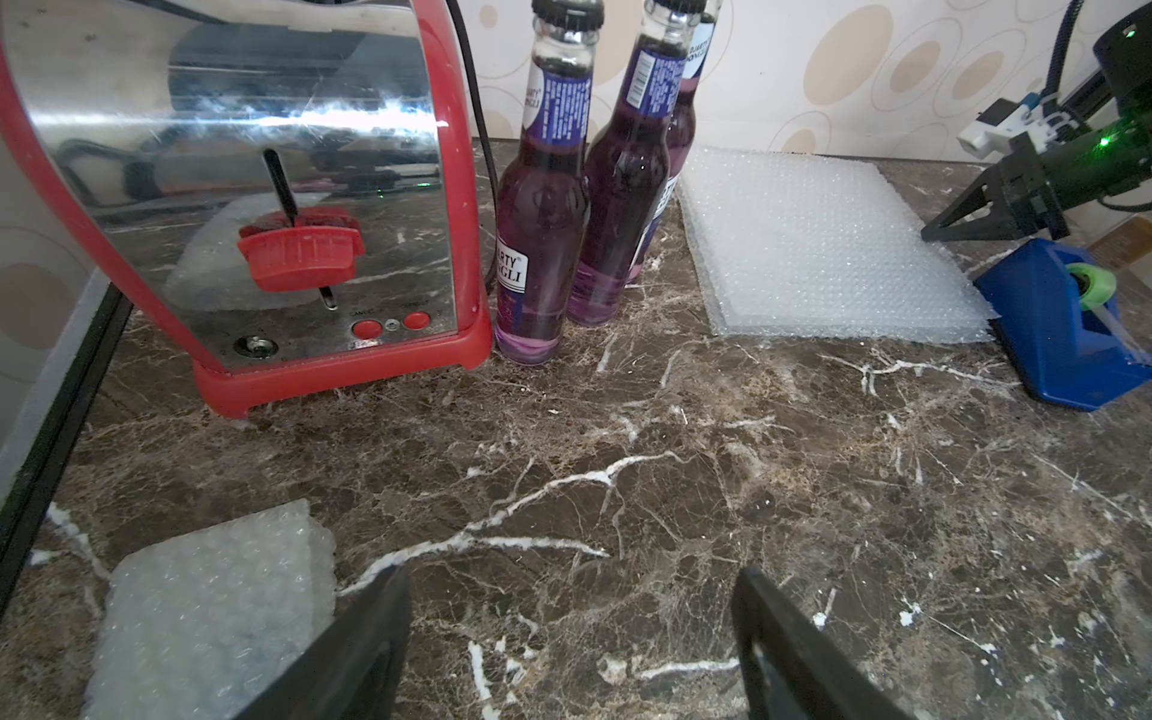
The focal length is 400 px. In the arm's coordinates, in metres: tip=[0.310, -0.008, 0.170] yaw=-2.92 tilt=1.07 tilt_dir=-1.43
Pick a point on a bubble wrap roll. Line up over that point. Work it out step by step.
Bubble wrap roll: at (213, 609)
Where the gripper would land: (529, 625)
Error right in the image ≈ -0.136 m
Error up in the image ≈ 0.002 m
Image right, in the arm's axes = (cos(yaw), sin(yaw)) = (cos(-2.92), sin(-2.92)) = (-0.976, -0.220)
Image up, in the arm's axes = (-sin(yaw), cos(yaw)) = (0.220, -0.976)
Move = error right × image right + error up × image up = -0.136 × (-0.976, -0.220) + 0.002 × (0.220, -0.976) = (0.133, 0.028) m
Goal = tip + move = (0.310, -0.008) + (0.133, 0.028) = (0.443, 0.020) m
Length of the move = √(0.133² + 0.028²) = 0.136 m
Already lined up (within 0.02 m)? 0.136 ≥ 0.02, so no
